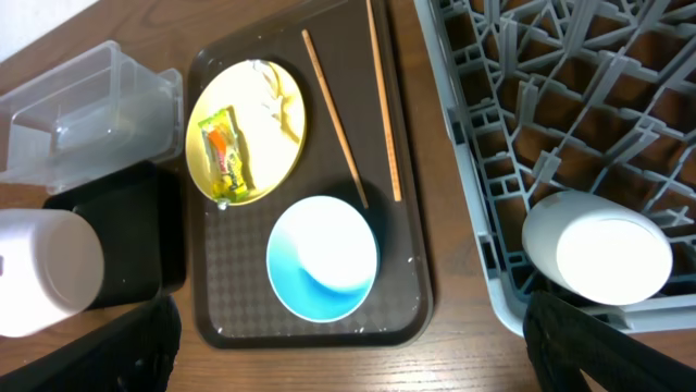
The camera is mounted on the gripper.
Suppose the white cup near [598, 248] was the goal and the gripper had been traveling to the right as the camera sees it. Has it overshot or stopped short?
Stopped short.
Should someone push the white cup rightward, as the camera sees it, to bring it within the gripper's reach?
No.
